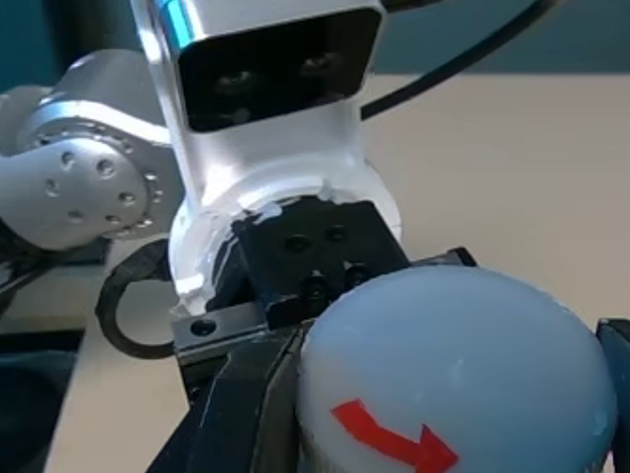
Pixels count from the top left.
nearer of the spot at pixel (173, 400) and the red arrow located at (394, 443)	the red arrow located at (394, 443)
Distance (the red arrow located at (394, 443), the spot at pixel (500, 210))	47.0cm
the spot at pixel (506, 212)–the spot at pixel (525, 188) distance	4.4cm
real distance the spot at pixel (502, 373) to the spot at pixel (583, 364)	1.3cm
camera-to-spot at pixel (502, 373) distance	10.7cm
distance camera to the spot at pixel (419, 303)	12.1cm
farther one between the spot at pixel (500, 210) and the spot at pixel (583, 364)	the spot at pixel (500, 210)
